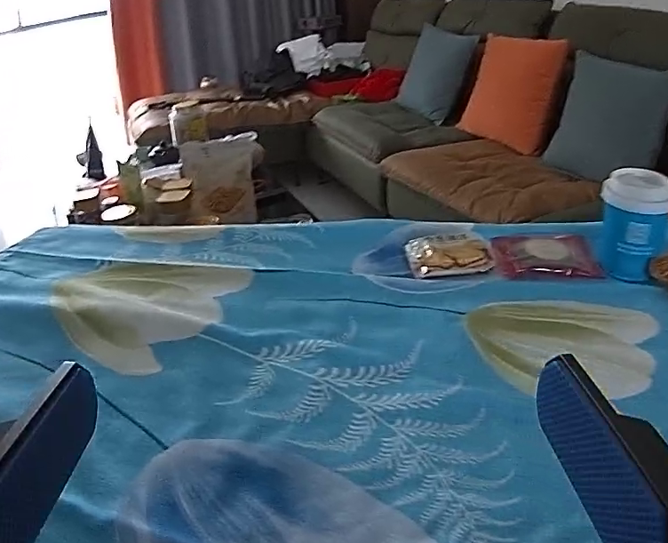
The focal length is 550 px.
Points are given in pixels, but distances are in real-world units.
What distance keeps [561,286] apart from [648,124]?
1268 mm

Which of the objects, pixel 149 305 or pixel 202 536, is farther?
pixel 149 305

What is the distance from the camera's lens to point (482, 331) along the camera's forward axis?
343mm

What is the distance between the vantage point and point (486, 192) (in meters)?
1.427

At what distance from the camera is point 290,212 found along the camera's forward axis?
1.350m

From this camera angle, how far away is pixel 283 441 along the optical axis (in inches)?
10.64

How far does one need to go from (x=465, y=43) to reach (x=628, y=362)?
6.961 ft

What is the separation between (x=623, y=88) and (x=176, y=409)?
1591 mm

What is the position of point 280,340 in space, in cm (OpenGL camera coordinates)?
(-3.4, -4.4, -34.6)

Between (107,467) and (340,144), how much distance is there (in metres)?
2.093

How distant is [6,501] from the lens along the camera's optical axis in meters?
0.068

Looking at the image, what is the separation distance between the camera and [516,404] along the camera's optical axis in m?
0.281

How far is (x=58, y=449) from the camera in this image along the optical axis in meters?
0.087

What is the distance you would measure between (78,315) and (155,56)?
12.019 ft

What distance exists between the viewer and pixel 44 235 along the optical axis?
1.681 feet

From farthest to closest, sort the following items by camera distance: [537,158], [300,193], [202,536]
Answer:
[300,193] > [537,158] > [202,536]

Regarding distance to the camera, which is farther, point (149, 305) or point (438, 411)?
point (149, 305)

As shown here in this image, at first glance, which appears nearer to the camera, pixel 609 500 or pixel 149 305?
pixel 609 500

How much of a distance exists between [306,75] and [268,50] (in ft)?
3.592

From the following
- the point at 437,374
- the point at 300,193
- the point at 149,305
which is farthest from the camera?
the point at 300,193

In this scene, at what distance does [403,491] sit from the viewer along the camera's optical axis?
9.35 inches

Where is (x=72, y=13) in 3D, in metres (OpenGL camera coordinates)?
(-1.928, 1.860, -3.358)

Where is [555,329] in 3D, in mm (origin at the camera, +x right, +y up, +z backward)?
(145, -40, -338)
